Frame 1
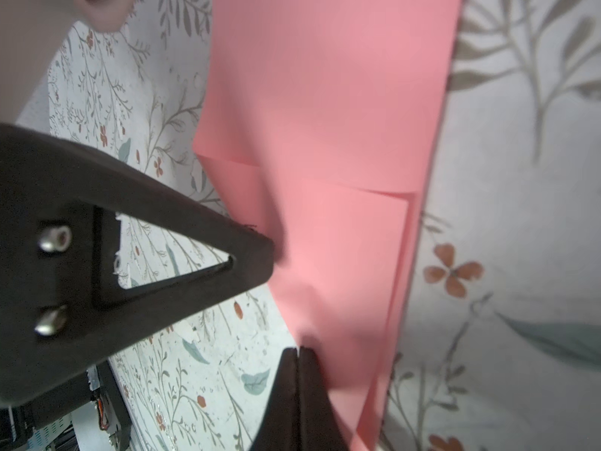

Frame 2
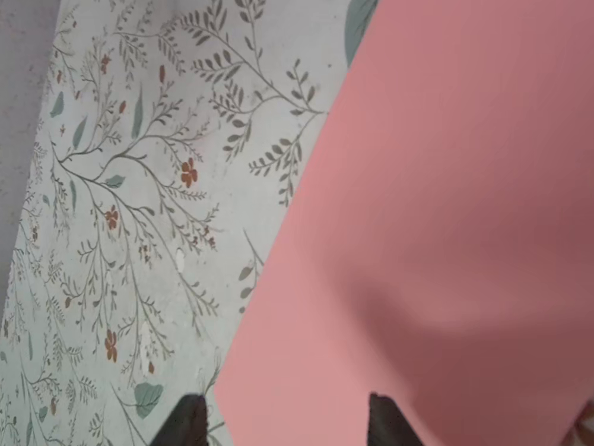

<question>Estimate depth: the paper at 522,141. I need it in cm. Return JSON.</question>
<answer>{"estimate_cm": 10.0}</answer>
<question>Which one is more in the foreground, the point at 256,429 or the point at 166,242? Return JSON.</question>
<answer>{"estimate": "point at 256,429"}</answer>
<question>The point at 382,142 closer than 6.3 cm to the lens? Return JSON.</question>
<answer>{"estimate": false}</answer>
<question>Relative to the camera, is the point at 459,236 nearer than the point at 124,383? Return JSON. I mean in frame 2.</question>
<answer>{"estimate": true}</answer>
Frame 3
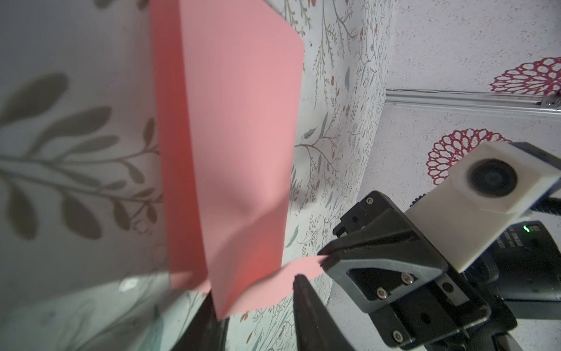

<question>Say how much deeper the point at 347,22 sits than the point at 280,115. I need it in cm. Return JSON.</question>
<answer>{"estimate_cm": 6.2}</answer>
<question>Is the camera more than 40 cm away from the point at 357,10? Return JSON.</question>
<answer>{"estimate": false}</answer>
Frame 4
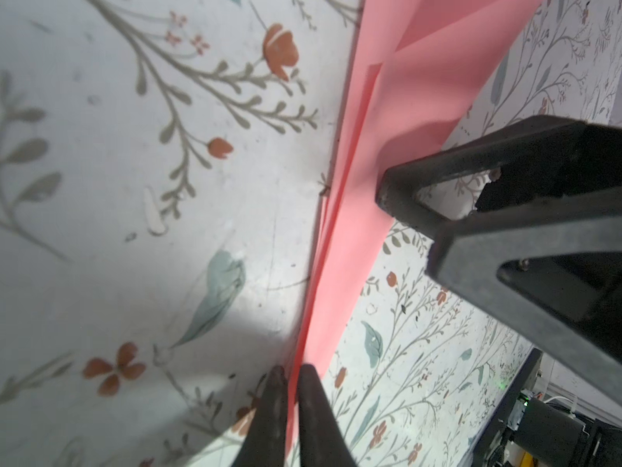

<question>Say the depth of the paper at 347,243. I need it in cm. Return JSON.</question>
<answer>{"estimate_cm": 10.2}</answer>
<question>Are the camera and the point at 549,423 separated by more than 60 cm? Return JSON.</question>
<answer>{"estimate": false}</answer>
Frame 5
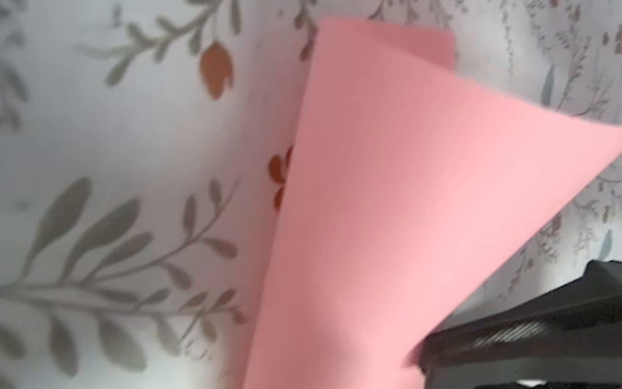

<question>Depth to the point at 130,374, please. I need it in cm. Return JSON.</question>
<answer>{"estimate_cm": 10.7}</answer>
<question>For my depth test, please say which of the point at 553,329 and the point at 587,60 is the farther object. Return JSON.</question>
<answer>{"estimate": "point at 587,60"}</answer>
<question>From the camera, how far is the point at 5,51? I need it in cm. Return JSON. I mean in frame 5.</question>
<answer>{"estimate_cm": 8.6}</answer>
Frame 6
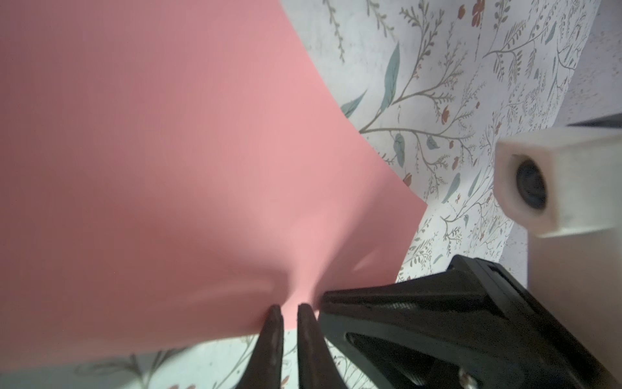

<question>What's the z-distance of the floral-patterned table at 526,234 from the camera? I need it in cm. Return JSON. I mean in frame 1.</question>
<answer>{"estimate_cm": 5.4}</answer>
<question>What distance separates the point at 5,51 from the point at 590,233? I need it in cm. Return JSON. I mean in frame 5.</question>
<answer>{"estimate_cm": 28.5}</answer>
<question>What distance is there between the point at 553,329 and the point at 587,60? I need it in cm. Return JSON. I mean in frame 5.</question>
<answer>{"estimate_cm": 13.9}</answer>
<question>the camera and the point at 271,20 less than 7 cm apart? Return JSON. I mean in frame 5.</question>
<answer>{"estimate": false}</answer>
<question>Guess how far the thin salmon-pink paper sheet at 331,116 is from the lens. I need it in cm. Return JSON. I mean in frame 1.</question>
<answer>{"estimate_cm": 7.7}</answer>
